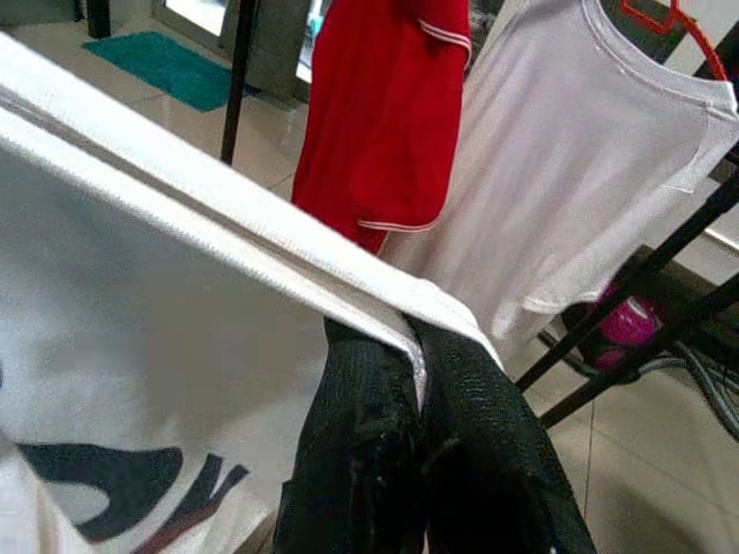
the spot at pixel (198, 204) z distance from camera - 2.7 inches
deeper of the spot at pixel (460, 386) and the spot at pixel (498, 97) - the spot at pixel (498, 97)
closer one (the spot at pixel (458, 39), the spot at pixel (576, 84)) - the spot at pixel (458, 39)
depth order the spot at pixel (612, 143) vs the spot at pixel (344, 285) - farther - the spot at pixel (612, 143)
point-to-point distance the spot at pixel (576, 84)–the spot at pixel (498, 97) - 4.8 inches
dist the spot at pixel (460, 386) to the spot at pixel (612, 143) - 22.3 inches
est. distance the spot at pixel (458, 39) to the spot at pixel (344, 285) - 19.3 inches
